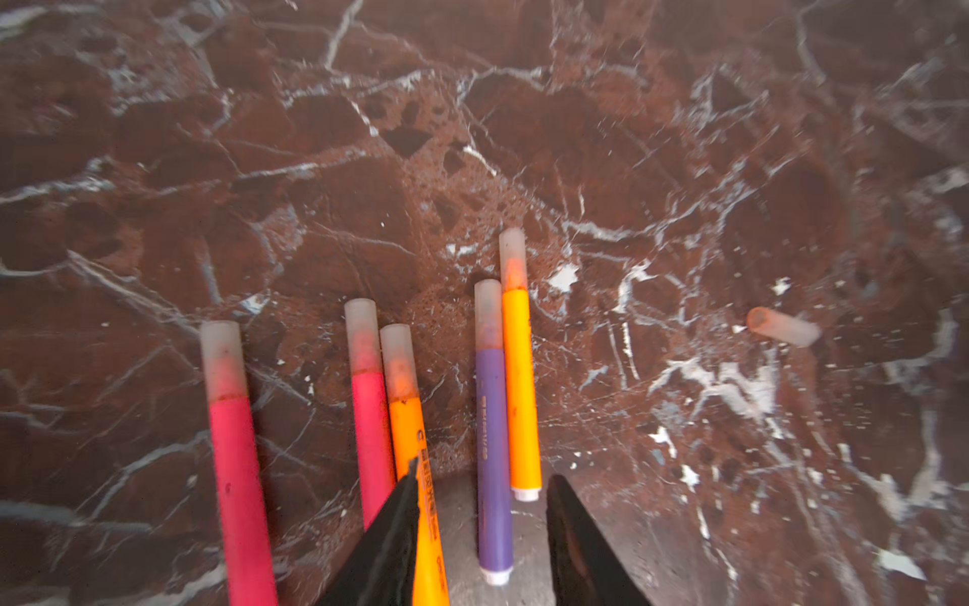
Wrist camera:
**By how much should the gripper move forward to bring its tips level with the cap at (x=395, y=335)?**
8.7 cm

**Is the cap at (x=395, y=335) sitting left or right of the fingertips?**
Left

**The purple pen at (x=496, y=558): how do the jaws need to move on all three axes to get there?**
Right: 0.7 cm, down: 7.7 cm and forward: 2.6 cm

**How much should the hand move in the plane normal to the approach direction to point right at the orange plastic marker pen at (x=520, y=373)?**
Right: 2.1 cm and down: 2.2 cm

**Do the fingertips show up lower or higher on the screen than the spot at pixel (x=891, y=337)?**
Lower

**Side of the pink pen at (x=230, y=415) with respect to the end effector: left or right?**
Left

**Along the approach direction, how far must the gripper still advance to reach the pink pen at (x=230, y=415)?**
5.4 cm

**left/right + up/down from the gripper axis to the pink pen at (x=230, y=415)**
Left: 11.1 cm and down: 2.2 cm

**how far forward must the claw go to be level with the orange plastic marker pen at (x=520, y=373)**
8.0 cm

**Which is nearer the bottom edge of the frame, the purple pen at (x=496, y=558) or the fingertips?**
The purple pen at (x=496, y=558)

